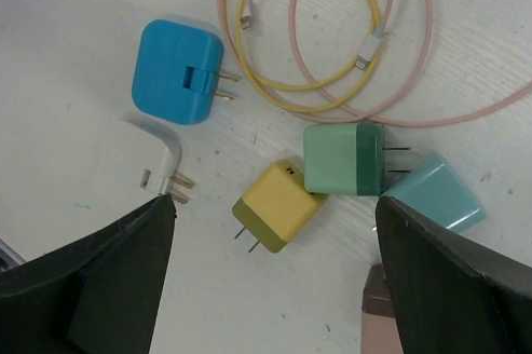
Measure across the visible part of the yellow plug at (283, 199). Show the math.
Physical span: about 4.6 cm
Edge pixels: (252, 233), (303, 179)
Span in pixels = sqrt((303 - 252)^2 + (233 - 179)^2) = 74 px
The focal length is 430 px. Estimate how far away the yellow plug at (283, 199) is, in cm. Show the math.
Depth = focal length * physical span / span in pixels = 430 * 4.6 / 74 = 26.7 cm
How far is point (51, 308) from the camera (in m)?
0.07
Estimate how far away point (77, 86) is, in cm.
32.8
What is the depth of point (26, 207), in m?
0.36
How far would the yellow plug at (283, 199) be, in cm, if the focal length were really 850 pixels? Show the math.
Depth = focal length * physical span / span in pixels = 850 * 4.6 / 74 = 52.8 cm
